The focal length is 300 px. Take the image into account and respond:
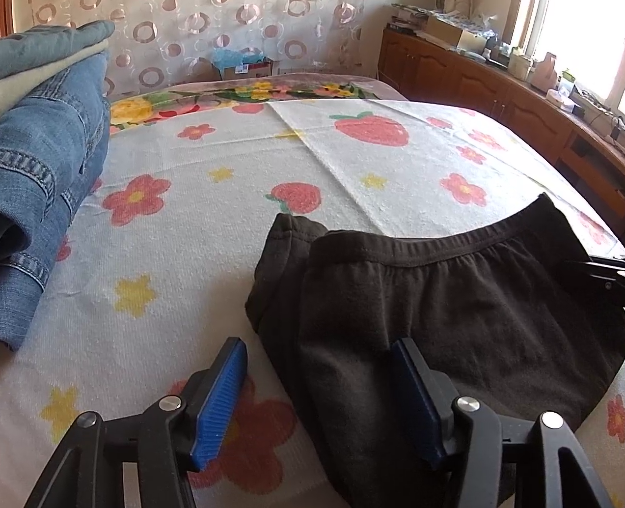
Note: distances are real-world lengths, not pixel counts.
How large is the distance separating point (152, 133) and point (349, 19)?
1.93 metres

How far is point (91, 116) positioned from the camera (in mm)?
147

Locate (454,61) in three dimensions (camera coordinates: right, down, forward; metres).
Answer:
(0.748, -1.054, 1.267)

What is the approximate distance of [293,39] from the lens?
1.55 meters

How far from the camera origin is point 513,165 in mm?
274

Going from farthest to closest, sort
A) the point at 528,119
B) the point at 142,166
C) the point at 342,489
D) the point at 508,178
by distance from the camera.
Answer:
the point at 528,119 > the point at 508,178 > the point at 142,166 > the point at 342,489

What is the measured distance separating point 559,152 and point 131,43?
223.1 cm

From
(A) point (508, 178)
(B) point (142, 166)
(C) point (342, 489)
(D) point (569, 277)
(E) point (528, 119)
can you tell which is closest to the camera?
(C) point (342, 489)

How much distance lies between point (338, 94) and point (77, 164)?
1.13 m

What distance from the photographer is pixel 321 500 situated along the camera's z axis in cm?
8.3

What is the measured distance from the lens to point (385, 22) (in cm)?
160.7

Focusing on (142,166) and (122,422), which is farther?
(142,166)

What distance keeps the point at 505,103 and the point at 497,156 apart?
121.8 cm

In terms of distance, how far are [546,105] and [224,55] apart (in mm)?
1678

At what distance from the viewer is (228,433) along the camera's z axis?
3.87 inches

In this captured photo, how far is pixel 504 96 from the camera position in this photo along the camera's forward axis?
107.3 cm

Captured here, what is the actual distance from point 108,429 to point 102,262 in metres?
0.12

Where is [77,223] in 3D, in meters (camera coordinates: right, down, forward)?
(-0.165, -0.024, 0.166)

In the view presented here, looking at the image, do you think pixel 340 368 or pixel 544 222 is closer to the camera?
pixel 340 368

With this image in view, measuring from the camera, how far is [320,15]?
4.801 feet

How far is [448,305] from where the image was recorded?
0.14 m

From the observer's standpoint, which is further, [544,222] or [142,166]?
[142,166]

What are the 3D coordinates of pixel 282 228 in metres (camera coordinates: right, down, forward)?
(-0.014, -0.012, 0.142)
